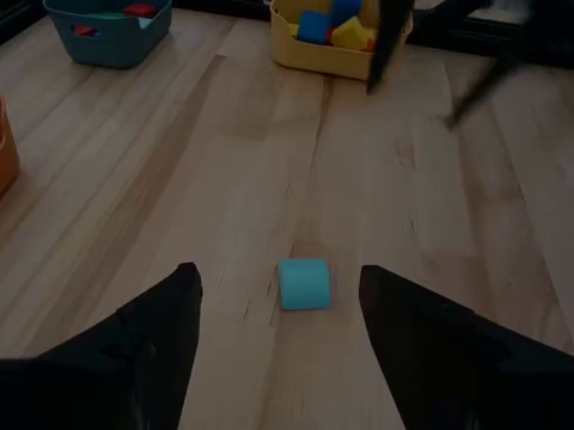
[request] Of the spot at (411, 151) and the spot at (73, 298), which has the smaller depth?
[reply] The spot at (73, 298).
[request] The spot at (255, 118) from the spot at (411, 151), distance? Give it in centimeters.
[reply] Approx. 15.2 centimetres.
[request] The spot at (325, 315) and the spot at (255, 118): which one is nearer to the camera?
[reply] The spot at (325, 315).
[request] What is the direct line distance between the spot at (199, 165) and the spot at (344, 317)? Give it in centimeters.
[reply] Approx. 17.4 centimetres.
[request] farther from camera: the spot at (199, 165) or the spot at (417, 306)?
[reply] The spot at (199, 165).
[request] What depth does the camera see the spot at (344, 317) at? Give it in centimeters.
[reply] Approx. 24.9 centimetres.
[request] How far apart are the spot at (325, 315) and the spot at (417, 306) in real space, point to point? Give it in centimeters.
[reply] Approx. 17.3 centimetres.
